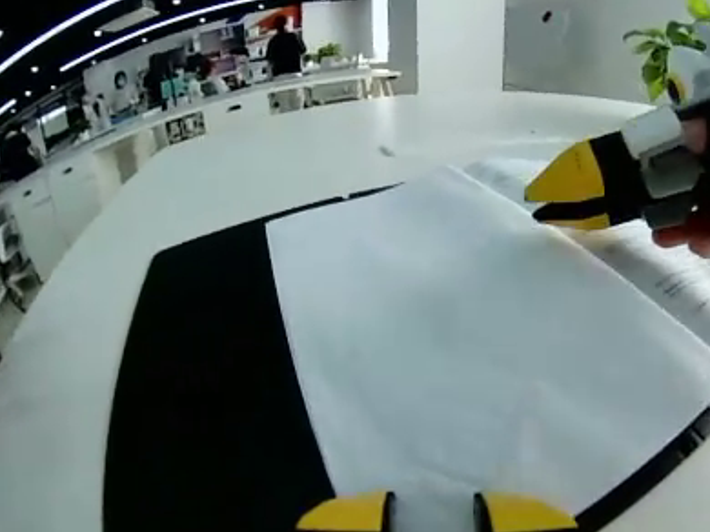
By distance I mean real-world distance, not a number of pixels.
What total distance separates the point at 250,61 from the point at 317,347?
4.906m

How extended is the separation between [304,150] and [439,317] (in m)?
0.426

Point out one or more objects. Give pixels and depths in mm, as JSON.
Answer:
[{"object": "blank page", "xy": [466, 319], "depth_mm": 181}]

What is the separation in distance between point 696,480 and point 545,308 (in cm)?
11.3

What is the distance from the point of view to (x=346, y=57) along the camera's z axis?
184.76 inches

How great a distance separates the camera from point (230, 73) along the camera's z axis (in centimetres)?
399.9

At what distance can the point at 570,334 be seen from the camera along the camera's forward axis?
15.8 cm

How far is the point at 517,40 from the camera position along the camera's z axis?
2961mm

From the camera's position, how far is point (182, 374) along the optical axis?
0.611 ft

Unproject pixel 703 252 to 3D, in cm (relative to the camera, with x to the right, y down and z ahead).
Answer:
(19.1, -1.6, 14.9)

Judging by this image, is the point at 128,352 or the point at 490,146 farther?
the point at 490,146

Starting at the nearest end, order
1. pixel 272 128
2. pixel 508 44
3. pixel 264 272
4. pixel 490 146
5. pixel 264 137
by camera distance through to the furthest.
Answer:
pixel 264 272
pixel 490 146
pixel 264 137
pixel 272 128
pixel 508 44

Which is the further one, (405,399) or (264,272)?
(264,272)

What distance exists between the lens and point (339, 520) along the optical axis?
0.086 m

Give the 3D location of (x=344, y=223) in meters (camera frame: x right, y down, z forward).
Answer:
(-0.008, -0.033, 0.298)

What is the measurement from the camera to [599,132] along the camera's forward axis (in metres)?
0.560

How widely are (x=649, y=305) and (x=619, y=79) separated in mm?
2969

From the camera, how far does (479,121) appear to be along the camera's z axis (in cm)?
62.1
